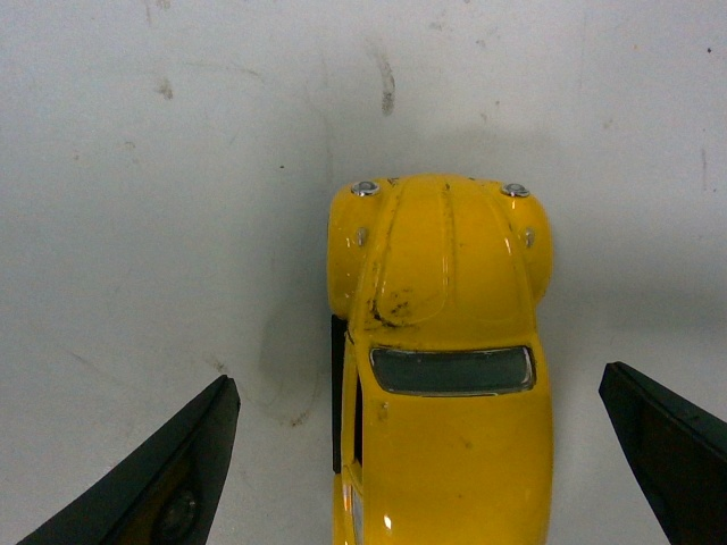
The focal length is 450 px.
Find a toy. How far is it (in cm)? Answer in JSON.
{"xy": [444, 342], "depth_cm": 8.4}
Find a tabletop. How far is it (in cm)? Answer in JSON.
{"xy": [172, 172], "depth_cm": 10.7}
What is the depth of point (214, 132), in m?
0.107
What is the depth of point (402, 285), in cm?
8.3
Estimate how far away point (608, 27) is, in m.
0.118
